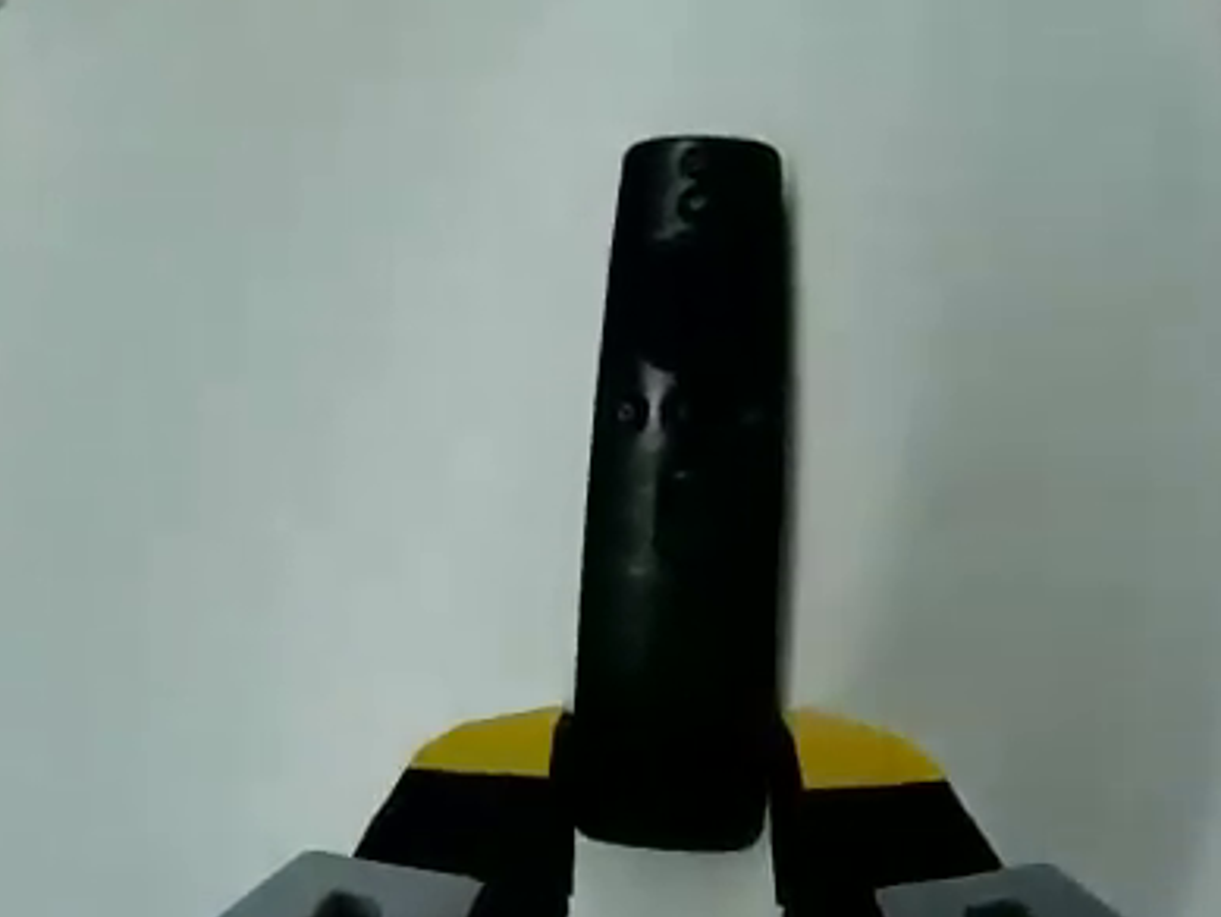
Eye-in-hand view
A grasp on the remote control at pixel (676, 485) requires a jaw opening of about thirty-seven millimetres.
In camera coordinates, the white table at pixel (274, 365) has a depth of one hundred fifty-four millimetres.
